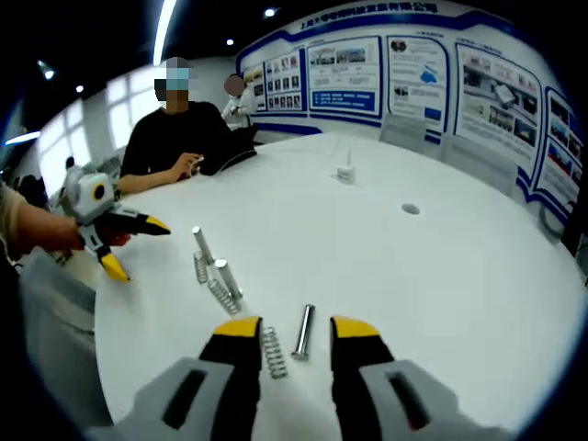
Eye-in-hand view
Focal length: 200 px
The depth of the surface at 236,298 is 204 millimeters.
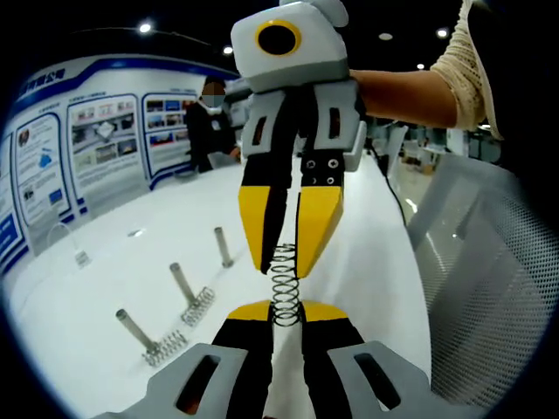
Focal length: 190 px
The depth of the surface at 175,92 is 1769 millimeters.
